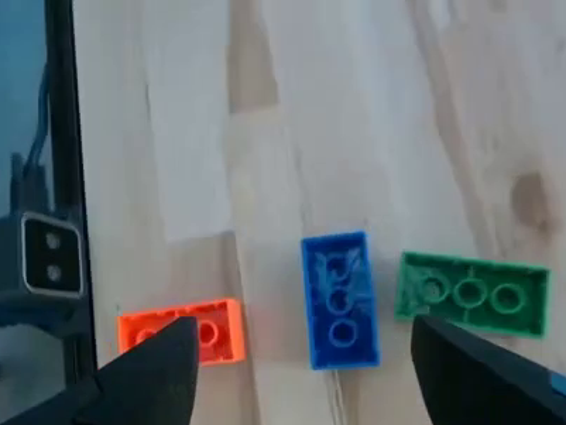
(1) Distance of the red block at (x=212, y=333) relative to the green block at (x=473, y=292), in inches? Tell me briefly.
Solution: The green block at (x=473, y=292) and the red block at (x=212, y=333) are 5.1 inches apart.
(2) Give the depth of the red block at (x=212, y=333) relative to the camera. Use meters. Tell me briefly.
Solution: The red block at (x=212, y=333) appears at a camera distance of 0.239 meters.
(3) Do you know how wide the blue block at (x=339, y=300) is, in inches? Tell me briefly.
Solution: To grasp the blue block at (x=339, y=300), the gripper must open about 1.3 inches.
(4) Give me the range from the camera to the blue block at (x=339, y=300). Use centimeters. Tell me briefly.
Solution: The camera sees the blue block at (x=339, y=300) at a depth of 22.5 centimeters.
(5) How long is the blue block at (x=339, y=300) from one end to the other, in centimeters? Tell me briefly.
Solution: The actual length of the blue block at (x=339, y=300) is close to 6.4 centimeters.
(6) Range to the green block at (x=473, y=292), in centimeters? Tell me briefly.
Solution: The depth of the green block at (x=473, y=292) is 21.0 centimeters.
